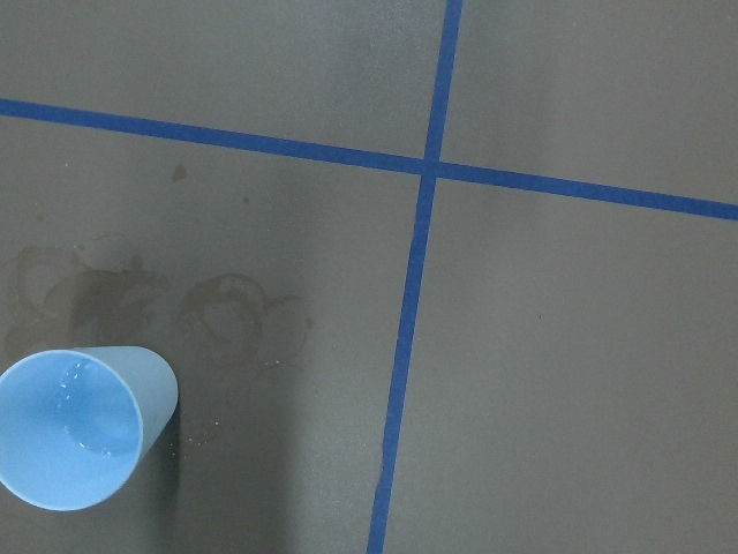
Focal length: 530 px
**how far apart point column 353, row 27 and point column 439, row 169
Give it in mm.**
103 mm

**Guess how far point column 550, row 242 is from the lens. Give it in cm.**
34 cm

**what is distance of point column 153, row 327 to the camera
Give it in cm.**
33 cm

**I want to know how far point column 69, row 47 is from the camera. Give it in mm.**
328 mm

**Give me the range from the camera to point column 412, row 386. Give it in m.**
0.34 m

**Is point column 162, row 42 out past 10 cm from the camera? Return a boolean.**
True

